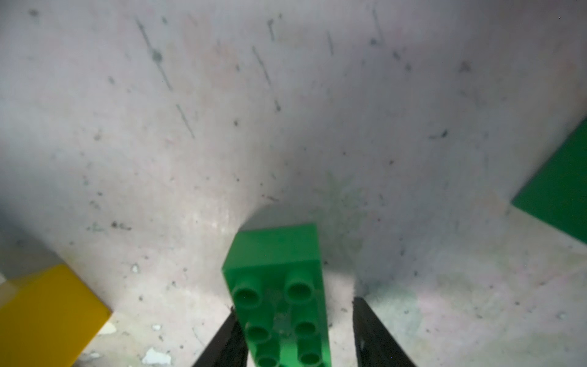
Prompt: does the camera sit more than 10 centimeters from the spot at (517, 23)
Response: no

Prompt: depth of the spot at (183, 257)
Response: 8.8 centimeters

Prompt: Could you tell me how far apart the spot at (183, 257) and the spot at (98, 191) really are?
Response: 3.8 centimeters

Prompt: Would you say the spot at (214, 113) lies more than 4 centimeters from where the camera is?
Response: yes

